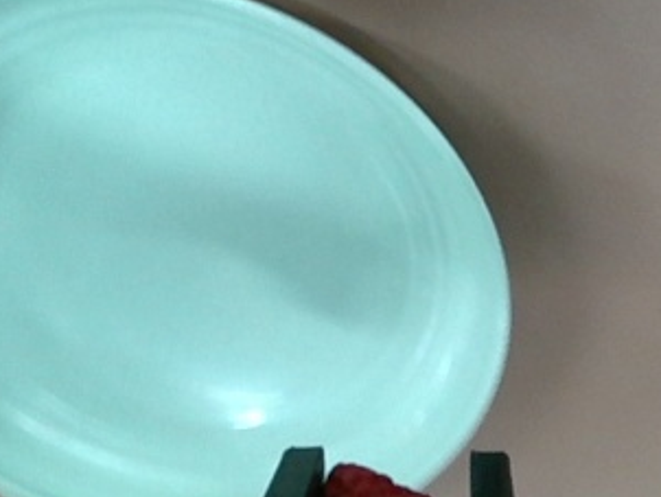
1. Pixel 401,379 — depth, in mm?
277 mm
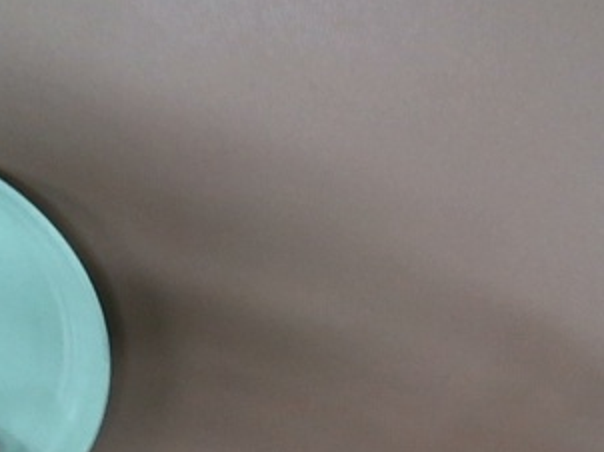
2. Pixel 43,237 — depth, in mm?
323 mm
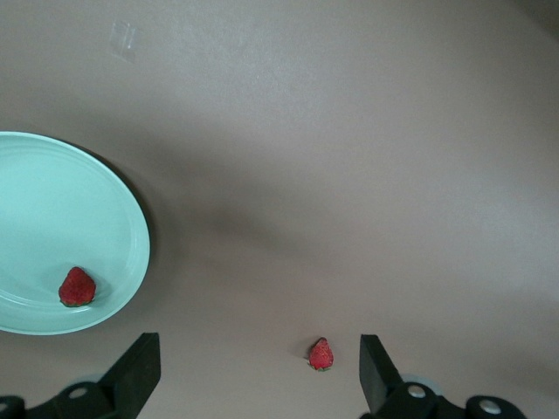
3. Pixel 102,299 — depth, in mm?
343 mm
